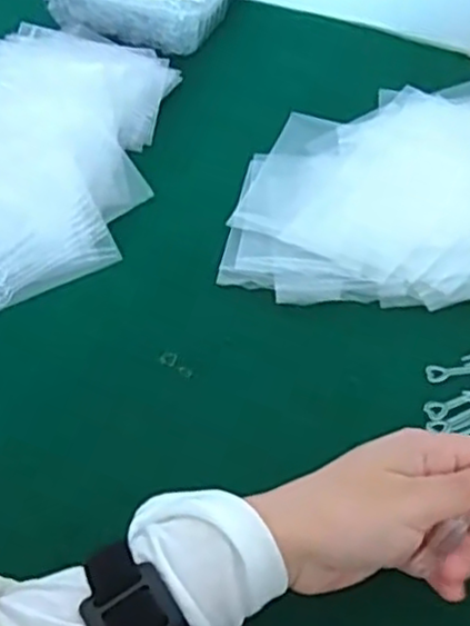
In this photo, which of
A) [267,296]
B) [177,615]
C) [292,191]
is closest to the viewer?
[177,615]

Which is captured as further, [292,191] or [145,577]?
[292,191]

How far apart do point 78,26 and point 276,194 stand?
256 millimetres

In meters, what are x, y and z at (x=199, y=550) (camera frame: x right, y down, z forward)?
(-0.015, 0.101, 0.327)

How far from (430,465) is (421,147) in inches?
10.96

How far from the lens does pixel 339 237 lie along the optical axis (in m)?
0.515

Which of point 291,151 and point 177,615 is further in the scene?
point 291,151

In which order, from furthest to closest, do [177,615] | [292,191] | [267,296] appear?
[292,191] → [267,296] → [177,615]

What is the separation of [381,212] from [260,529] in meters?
0.264

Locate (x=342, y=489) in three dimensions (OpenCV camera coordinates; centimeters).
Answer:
(4.7, 7.7, 33.7)

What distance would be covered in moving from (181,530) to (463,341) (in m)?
0.230

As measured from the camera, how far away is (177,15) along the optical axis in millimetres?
621

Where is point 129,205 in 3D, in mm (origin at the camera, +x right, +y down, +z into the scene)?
(-72, -73, 536)

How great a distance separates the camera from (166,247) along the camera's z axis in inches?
20.57

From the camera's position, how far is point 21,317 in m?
0.498

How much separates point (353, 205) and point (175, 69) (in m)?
0.200

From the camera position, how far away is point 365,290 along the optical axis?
1.619ft

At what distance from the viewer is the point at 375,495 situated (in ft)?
1.106

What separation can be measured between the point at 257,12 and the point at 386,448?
0.450 metres

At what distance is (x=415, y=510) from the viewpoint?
0.337 m

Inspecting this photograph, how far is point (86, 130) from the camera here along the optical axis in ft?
1.818

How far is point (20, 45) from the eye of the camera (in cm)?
59.0

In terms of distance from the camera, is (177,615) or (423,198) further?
(423,198)
